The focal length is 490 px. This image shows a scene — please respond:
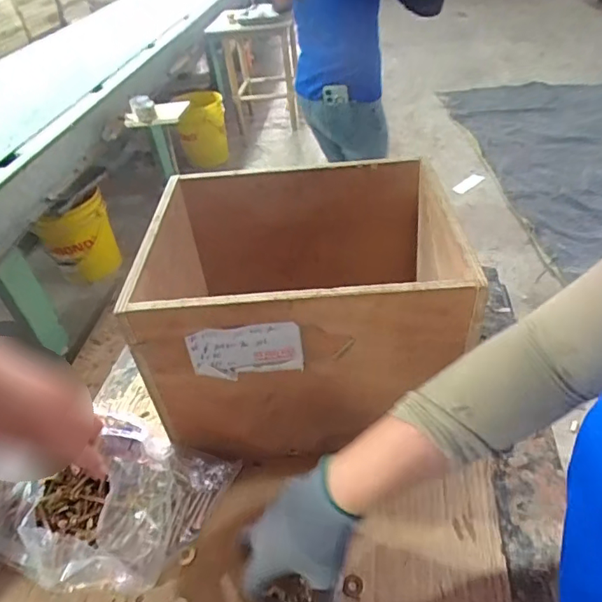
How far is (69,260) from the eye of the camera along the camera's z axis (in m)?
2.36

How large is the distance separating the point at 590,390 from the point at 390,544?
0.25 m

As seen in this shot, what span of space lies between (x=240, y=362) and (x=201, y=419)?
11.0 cm

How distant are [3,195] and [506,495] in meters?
1.83

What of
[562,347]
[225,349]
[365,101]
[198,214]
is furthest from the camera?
[365,101]

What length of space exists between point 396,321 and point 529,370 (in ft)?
0.38

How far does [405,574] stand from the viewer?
0.47m

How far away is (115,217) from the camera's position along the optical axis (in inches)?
108.69

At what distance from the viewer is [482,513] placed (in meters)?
0.51

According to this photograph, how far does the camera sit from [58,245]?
227.8 cm

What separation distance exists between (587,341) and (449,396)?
0.11 metres

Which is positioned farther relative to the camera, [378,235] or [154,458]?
[378,235]

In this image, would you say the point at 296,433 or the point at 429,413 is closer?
the point at 429,413

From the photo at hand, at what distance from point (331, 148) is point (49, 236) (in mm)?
1324

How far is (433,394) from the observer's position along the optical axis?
38.6 centimetres

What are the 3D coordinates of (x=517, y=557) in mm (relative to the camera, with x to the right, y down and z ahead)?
(210, 249, 479)

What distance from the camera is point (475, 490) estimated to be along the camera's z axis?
1.740ft

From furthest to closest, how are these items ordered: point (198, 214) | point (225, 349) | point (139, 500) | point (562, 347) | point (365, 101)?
point (365, 101)
point (198, 214)
point (139, 500)
point (225, 349)
point (562, 347)

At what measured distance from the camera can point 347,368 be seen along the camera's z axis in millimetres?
479

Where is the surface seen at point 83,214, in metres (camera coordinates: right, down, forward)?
(-0.992, -0.393, 2.235)

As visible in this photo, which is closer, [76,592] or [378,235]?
[76,592]

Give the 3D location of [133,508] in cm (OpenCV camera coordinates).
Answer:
(-17.5, 21.7, 51.7)

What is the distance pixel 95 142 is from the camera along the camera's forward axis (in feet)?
7.92
